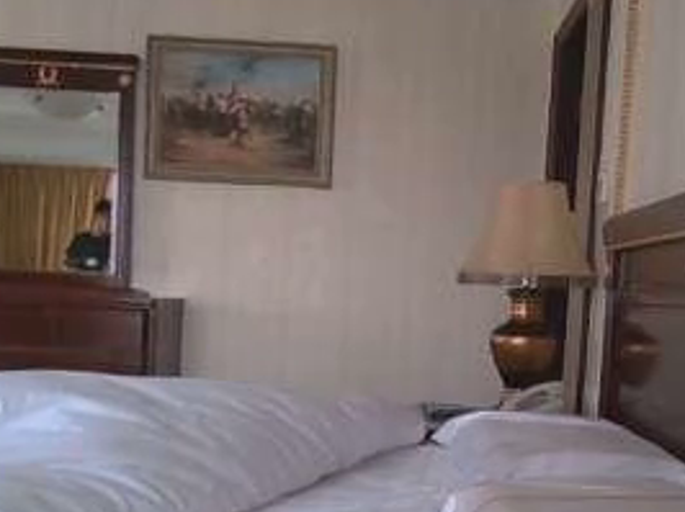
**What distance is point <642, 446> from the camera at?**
1.88m

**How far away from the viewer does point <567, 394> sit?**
2.82m

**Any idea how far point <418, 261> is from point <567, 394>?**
1.64m

